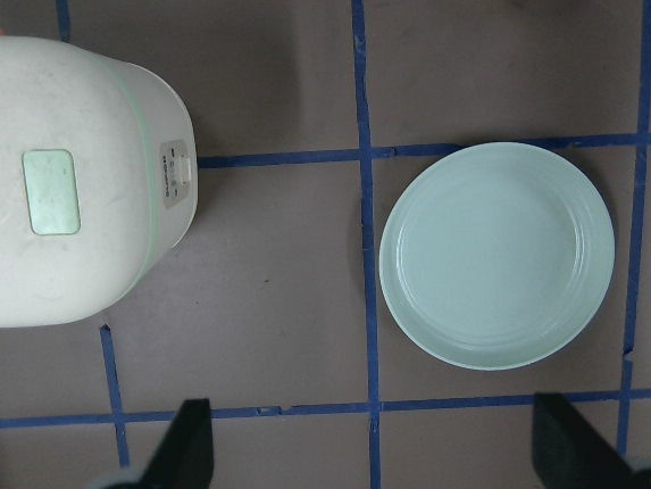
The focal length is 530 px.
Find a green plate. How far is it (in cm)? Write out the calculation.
Position in the image: (498, 245)
Endpoints: (380, 256), (614, 256)
Apparent size = 614 - 380 = 234 px
Actual size: about 20.2 cm
Depth = focal length * actual size / apparent size = 530 * 20.2 / 234 = 45.8 cm
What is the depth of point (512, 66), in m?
0.440
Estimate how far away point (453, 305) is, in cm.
47.1
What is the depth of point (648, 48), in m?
0.436
